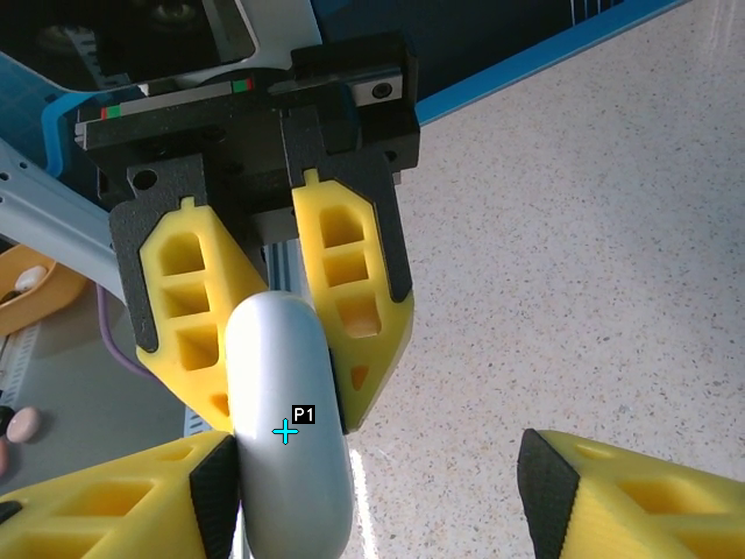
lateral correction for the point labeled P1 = left
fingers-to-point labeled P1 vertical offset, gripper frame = up 7 millimeters
